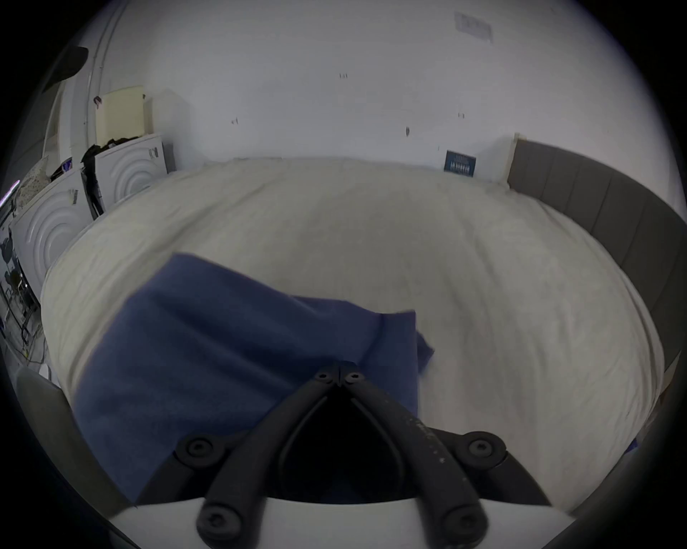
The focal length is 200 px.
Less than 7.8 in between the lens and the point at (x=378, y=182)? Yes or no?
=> No
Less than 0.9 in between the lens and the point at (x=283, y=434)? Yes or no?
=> No
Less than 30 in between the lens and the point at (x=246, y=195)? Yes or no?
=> Yes
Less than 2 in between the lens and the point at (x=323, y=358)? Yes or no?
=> No
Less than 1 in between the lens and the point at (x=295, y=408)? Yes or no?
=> No
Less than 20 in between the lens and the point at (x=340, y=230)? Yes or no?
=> Yes
